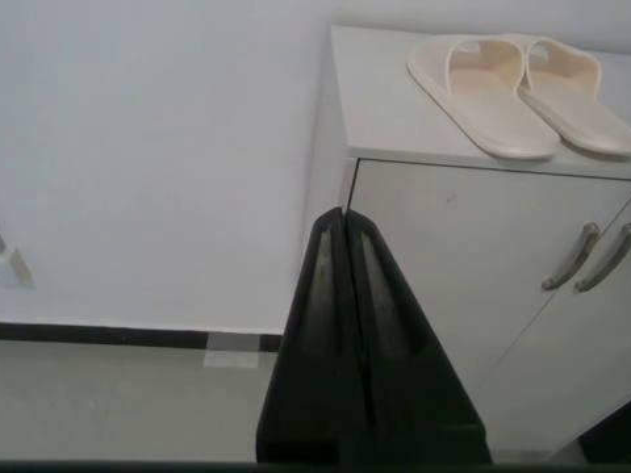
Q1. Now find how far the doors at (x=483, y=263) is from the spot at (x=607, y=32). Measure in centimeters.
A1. Roughly 36 cm.

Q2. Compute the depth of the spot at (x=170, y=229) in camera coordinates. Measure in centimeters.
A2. The camera is 67 cm from the spot at (x=170, y=229).

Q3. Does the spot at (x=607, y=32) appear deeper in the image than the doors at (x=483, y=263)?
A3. Yes

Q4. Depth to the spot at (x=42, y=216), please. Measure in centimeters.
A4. Looks like 64 cm.

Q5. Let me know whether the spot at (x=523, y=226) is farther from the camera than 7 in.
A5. Yes

